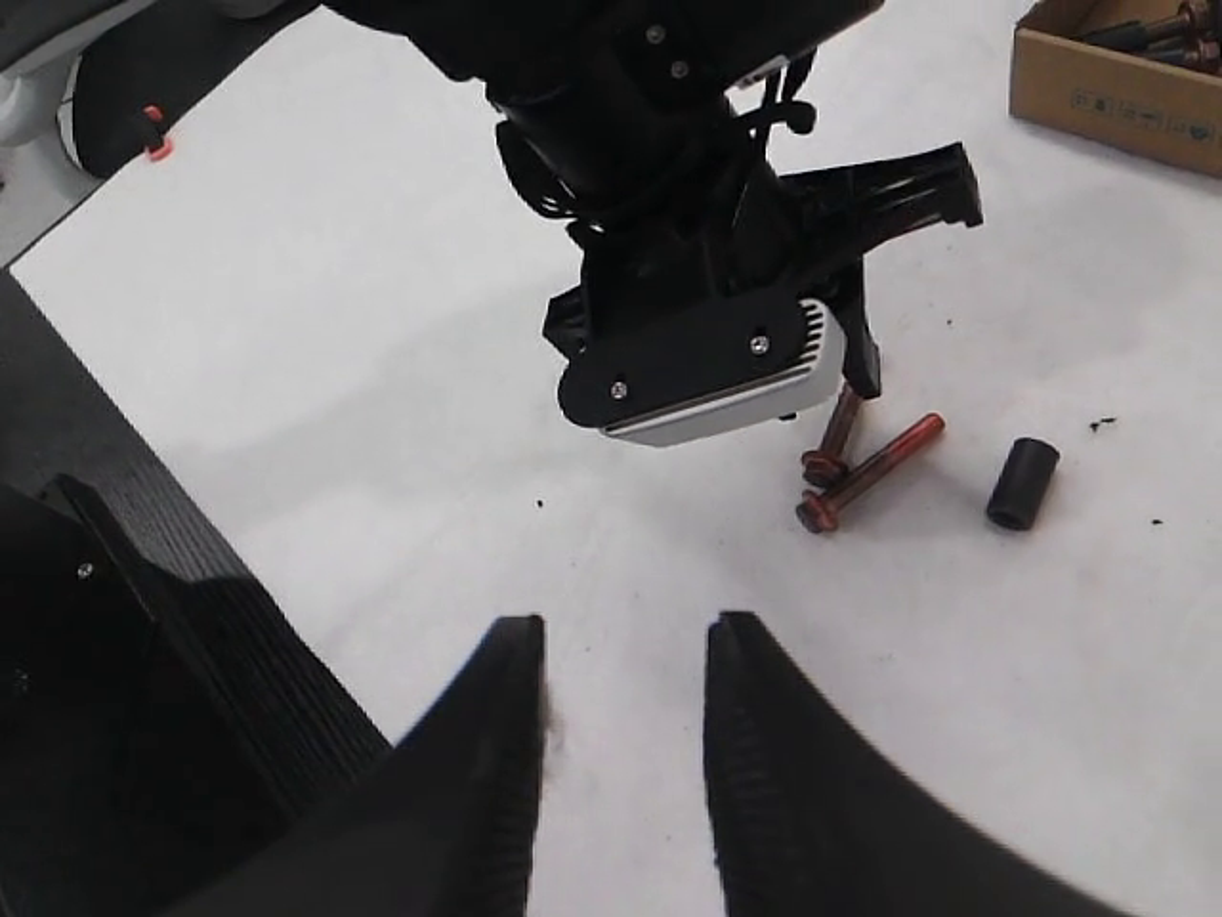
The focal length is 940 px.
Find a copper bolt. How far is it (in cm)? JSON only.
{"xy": [816, 511], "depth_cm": 38.3}
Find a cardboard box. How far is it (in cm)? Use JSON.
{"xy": [1131, 104], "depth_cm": 40.8}
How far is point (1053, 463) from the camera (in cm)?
37.1
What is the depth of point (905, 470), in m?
0.393
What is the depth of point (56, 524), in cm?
48.1
